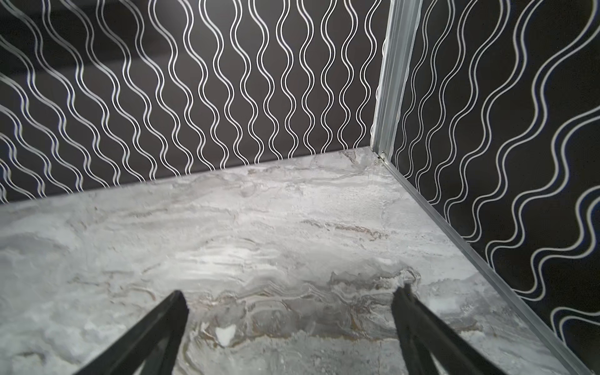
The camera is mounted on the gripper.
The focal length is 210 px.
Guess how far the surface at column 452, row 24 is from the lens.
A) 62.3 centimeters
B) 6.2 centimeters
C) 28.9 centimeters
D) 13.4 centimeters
C
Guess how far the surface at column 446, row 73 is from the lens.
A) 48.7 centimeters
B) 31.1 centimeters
B
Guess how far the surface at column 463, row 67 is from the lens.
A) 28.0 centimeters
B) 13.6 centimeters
A
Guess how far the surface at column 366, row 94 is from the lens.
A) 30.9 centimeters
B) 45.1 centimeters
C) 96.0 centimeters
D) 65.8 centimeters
B
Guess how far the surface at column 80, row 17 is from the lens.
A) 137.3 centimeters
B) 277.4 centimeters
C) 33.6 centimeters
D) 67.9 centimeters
C
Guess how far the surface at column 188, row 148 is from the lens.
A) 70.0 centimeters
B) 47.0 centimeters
B
